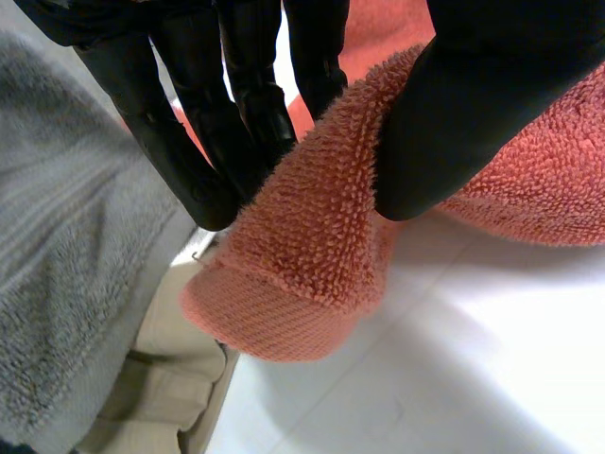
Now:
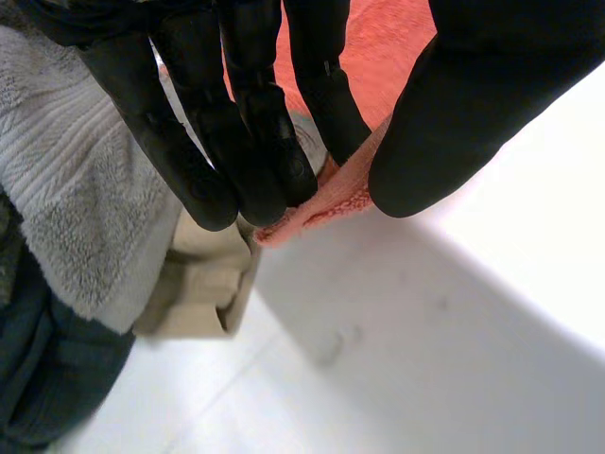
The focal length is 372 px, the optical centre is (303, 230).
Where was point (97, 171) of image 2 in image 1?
[55, 260]
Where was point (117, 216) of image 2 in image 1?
[71, 314]
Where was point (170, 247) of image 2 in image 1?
[132, 348]
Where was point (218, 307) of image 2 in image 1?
[181, 431]
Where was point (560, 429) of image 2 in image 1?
out of view
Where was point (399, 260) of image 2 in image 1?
[398, 389]
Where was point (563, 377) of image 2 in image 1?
out of view
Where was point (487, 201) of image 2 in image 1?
[500, 324]
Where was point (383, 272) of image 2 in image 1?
[379, 403]
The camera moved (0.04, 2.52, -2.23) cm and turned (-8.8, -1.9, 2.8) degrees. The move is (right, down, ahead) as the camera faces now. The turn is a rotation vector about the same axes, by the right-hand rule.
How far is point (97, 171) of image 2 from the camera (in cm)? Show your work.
Match in image 1: (55, 260)
Lens distortion: small
With the camera's turn undone = (55, 260) rotated by (8.8, 1.9, -2.8) degrees = (73, 214)
Parallax in y = 214 - 171 = 43 px
Pixels from centre = 214 - 230 = -16 px
Depth = (focal length × move down - pixels from centre × move ahead) / parallax = (372 × 2.52 - (-16) × (-2.23)) / 43 = (937.44 - 35.68) / 43 = 901.76 / 43 = 21.0 cm
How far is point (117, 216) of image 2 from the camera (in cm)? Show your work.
Match in image 1: (71, 314)
Lens distortion: small
With the camera's turn undone = (71, 314) rotated by (8.8, 1.9, -2.8) degrees = (96, 265)
Parallax in y = 265 - 216 = 49 px
Pixels from centre = 265 - 230 = 35 px
Depth = (focal length × move down - pixels from centre × move ahead) / parallax = (372 × 2.52 - 35 × (-2.23)) / 49 = (937.44 - (-78.05)) / 49 = 1015.49 / 49 = 20.7 cm
